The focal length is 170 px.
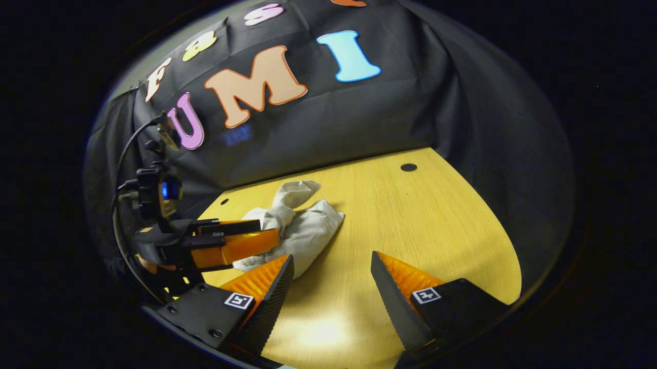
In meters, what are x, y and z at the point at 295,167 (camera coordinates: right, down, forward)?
(-0.143, -0.103, 0.682)

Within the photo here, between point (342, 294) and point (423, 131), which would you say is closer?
point (342, 294)

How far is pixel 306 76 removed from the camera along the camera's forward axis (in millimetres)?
427

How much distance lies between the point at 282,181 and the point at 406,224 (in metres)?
0.555

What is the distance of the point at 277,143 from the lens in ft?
2.007

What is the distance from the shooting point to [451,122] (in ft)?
1.488

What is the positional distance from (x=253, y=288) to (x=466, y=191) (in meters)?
0.462

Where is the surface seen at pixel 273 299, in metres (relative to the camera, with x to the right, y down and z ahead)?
(-0.037, 0.083, 0.081)

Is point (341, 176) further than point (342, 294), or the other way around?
point (341, 176)

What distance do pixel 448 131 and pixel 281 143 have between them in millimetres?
662

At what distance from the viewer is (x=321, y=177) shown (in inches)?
24.39

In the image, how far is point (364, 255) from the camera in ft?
0.927

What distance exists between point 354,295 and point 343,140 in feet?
1.788

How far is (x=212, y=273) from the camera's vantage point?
0.314m

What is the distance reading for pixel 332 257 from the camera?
30.3cm

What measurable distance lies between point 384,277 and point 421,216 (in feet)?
0.861

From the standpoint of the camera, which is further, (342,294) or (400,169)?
(400,169)

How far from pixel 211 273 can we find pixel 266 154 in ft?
1.824

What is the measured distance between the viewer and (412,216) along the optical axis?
0.322 meters

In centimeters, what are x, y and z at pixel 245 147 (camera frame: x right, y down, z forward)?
(-36.1, -19.9, 62.4)

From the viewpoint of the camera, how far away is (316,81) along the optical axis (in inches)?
17.18

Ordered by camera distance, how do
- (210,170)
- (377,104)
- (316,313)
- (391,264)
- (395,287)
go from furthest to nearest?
(210,170), (377,104), (316,313), (391,264), (395,287)

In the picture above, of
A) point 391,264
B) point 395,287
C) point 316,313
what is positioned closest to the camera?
point 395,287
